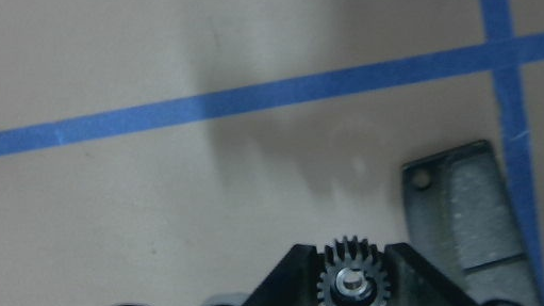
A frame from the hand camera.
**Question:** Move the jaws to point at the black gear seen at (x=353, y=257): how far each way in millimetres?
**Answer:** 0 millimeters to the right, 12 millimeters up

